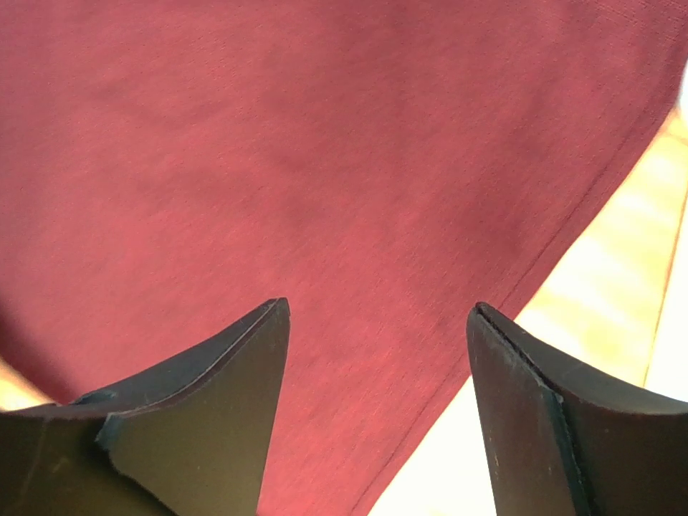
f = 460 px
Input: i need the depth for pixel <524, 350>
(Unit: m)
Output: That's 0.095 m.
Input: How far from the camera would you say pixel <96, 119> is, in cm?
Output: About 25.7 cm.
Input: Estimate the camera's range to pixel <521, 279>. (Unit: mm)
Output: 212 mm.
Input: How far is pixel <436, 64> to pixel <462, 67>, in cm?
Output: They're about 1.1 cm apart.
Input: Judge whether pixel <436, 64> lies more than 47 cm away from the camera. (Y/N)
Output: N
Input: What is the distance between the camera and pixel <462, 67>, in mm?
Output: It's roughly 196 mm from the lens.
